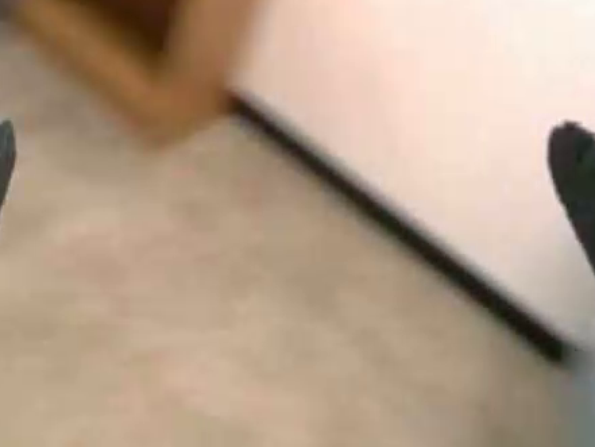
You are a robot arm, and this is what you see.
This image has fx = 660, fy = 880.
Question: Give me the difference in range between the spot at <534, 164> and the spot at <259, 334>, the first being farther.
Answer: 0.9 feet

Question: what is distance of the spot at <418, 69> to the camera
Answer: 4.5 feet

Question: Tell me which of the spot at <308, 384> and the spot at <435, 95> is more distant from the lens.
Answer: The spot at <435, 95>

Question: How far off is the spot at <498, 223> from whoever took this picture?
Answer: 4.5 feet

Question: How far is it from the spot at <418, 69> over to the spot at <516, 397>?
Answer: 1.7 feet

